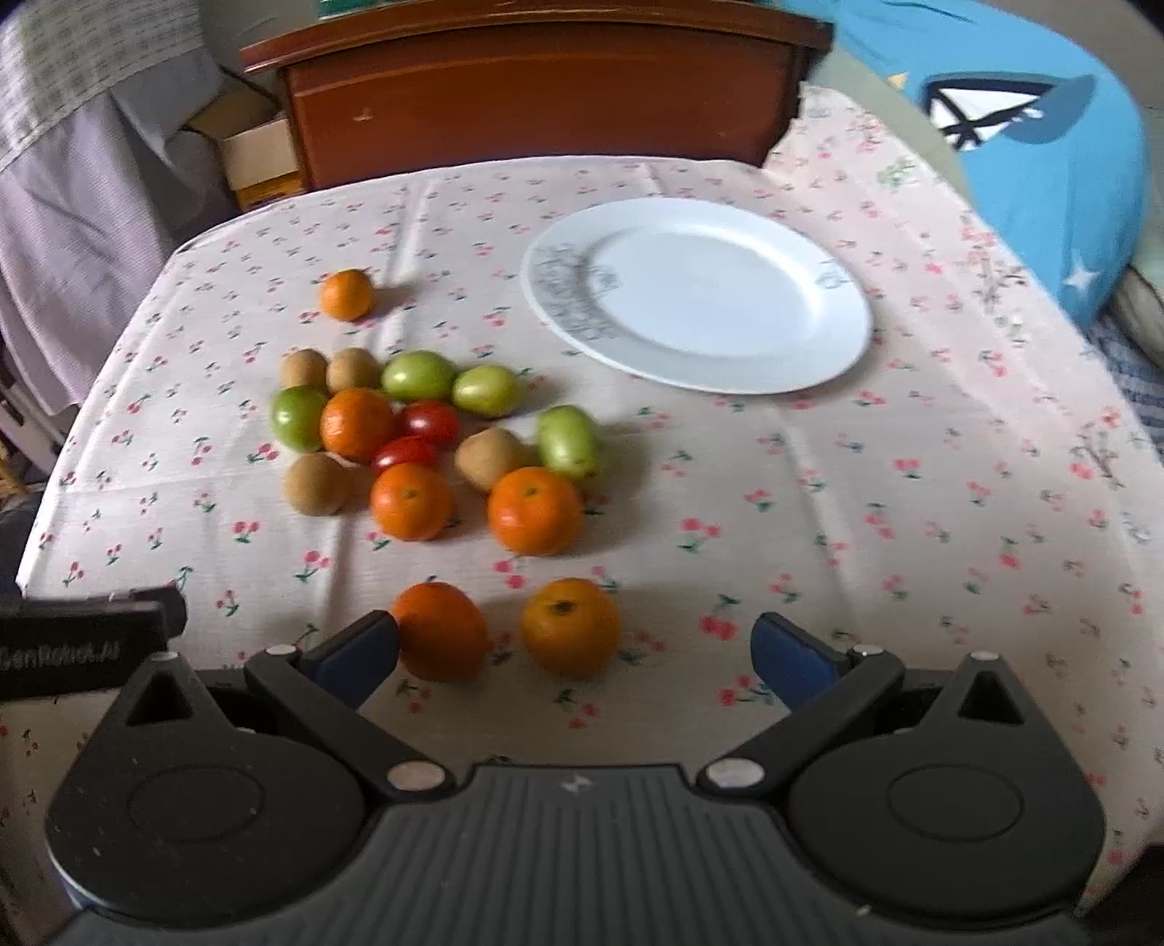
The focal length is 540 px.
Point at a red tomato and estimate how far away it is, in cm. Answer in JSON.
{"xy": [434, 422], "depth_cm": 22.5}
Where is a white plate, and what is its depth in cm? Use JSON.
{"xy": [684, 293], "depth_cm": 29.6}
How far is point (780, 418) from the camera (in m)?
0.243
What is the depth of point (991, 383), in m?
0.243
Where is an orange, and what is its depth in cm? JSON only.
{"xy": [535, 507], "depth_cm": 18.6}
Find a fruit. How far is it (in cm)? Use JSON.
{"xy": [572, 625], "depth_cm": 15.8}
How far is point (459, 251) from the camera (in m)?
0.332
